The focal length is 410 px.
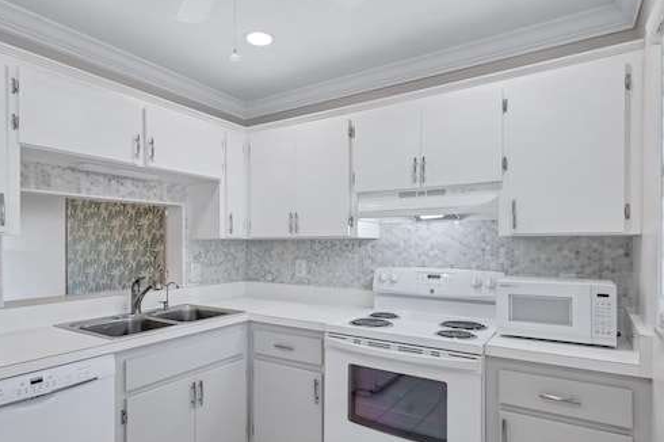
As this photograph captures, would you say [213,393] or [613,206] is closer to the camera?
[613,206]

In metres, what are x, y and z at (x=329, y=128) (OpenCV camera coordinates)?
(-0.02, -0.59, 2.70)

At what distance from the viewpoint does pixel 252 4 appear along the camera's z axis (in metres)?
2.06

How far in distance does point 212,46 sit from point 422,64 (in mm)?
1285

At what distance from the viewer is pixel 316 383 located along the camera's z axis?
2.27m

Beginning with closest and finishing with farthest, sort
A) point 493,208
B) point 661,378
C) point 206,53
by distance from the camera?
point 661,378, point 493,208, point 206,53

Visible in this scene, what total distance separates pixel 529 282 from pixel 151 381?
1880 millimetres

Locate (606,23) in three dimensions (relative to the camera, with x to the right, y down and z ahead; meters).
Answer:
(1.38, -0.99, 2.20)

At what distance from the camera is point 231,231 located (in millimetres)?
2937

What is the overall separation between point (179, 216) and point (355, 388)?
69.3 inches

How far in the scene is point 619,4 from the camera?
2106mm

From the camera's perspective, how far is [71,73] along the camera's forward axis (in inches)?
80.1

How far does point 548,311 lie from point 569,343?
0.16 metres

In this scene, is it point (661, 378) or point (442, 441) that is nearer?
point (661, 378)

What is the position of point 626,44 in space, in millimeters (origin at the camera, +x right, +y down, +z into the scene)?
(1284, -766, 1900)

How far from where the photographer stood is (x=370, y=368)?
6.74 feet

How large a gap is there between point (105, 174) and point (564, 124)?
255cm

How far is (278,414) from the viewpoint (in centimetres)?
239

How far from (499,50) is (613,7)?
1.75 ft

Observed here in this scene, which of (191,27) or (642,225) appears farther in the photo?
(191,27)

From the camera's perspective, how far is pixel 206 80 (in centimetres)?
295

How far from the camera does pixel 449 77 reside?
2646 mm

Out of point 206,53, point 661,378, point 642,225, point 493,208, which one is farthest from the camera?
point 206,53
